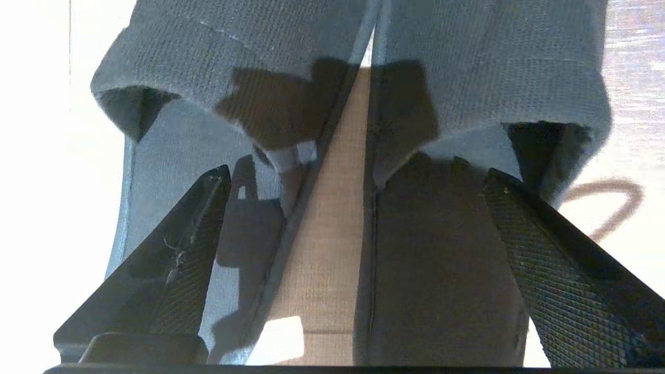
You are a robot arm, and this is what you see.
the depth at point (x=383, y=346)? [m]
Roughly 0.152 m
Where in the image do you see any slippers, and how far from the camera (in m)?
(x=400, y=83), 0.148 m
Along the viewing direction, how far away is point (x=34, y=159)? [m]
Roughly 0.151 m
